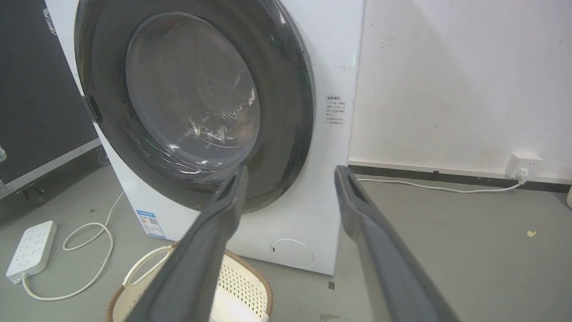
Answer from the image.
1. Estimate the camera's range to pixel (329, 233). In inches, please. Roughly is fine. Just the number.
20
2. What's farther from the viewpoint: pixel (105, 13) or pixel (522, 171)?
pixel (522, 171)
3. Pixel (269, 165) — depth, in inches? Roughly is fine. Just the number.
15
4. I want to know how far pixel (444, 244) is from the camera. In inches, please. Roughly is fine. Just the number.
26
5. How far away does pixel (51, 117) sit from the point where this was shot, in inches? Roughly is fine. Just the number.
35
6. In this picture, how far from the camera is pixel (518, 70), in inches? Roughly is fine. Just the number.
27
